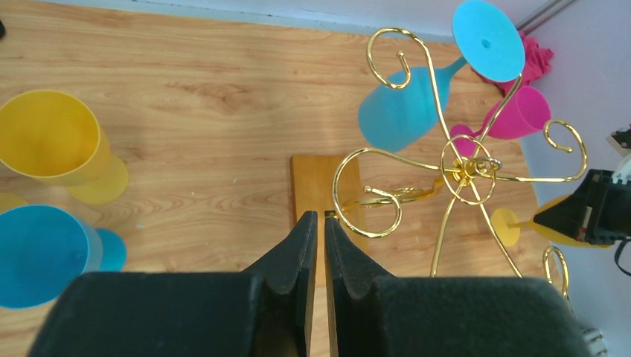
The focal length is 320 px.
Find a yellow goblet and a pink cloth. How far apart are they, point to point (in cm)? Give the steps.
Yellow goblet: pixel (56, 152), depth ≈ 35.0 cm
Pink cloth: pixel (537, 67), depth ≈ 75.3 cm
Offset across the image ≈ 84.1 cm
Depth offset = 75.3 - 35.0 = 40.3 cm
Total distance = √(offset across the image² + depth offset²) = √(84.1² + 40.3²) = 93.3 cm
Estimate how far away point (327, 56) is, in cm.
62.5
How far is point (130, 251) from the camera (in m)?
0.430
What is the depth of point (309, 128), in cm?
57.2
